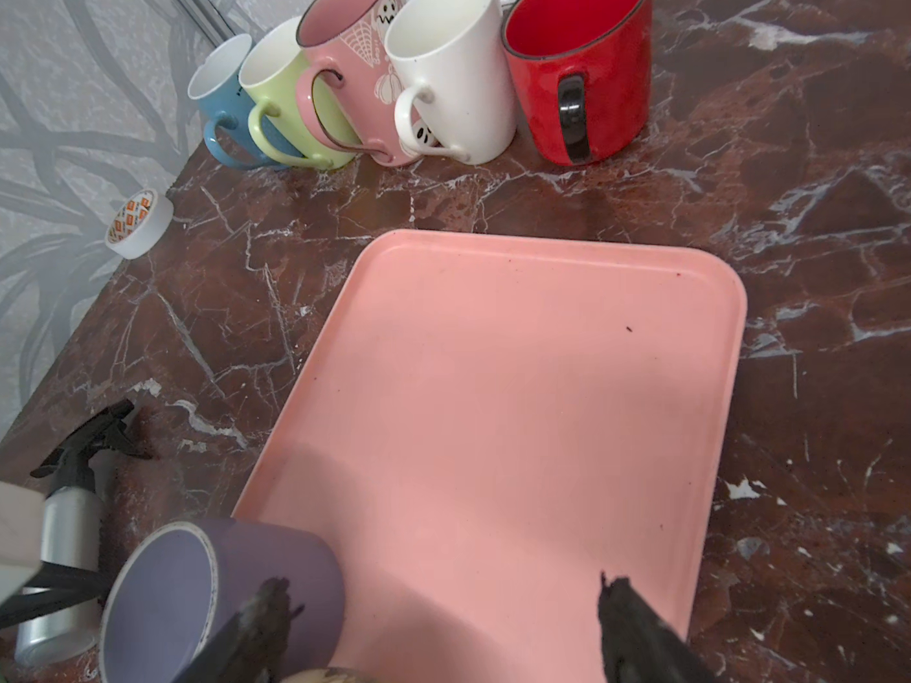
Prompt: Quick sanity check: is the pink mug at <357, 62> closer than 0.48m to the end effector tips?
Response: yes

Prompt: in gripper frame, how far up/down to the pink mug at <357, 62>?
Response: up 0.120m

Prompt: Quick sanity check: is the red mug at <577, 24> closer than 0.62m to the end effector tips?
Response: yes

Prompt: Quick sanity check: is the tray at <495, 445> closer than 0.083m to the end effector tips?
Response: no

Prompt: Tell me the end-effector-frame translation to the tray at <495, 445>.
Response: right 0.036m, then down 0.076m, then forward 0.145m

